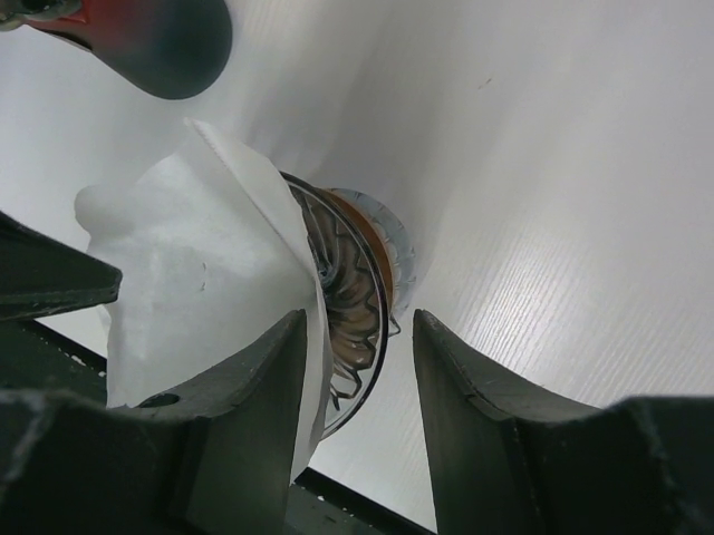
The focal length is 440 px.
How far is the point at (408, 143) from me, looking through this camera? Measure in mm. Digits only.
296

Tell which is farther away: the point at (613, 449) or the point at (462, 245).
point at (462, 245)

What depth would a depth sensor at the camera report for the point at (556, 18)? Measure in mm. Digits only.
269

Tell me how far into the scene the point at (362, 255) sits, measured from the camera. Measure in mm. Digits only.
162

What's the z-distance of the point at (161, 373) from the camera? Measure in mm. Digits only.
162

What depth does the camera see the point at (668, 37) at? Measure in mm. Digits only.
259

